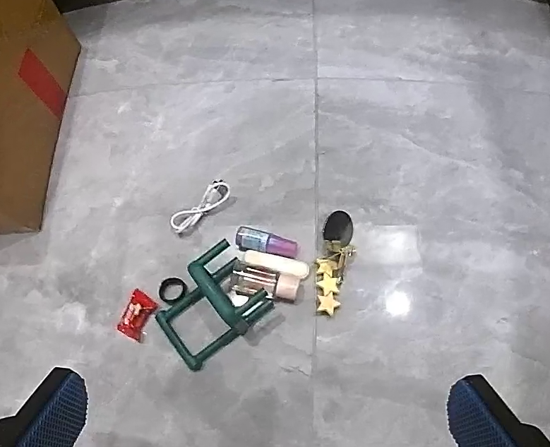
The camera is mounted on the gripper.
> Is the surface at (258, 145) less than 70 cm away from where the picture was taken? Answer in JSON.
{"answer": true}
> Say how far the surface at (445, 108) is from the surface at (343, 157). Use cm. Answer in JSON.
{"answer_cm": 13.9}
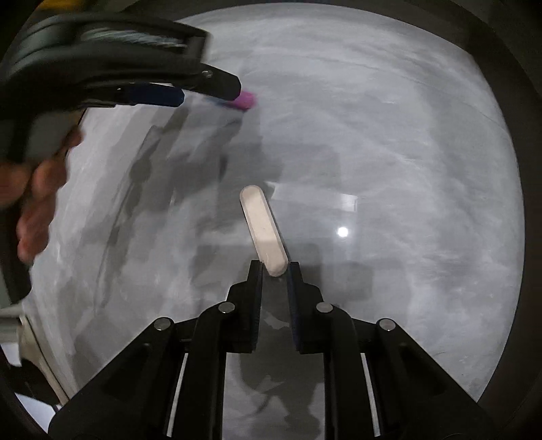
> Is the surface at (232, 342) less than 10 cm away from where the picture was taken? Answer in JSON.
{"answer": true}
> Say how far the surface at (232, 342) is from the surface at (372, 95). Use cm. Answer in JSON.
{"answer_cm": 23.6}
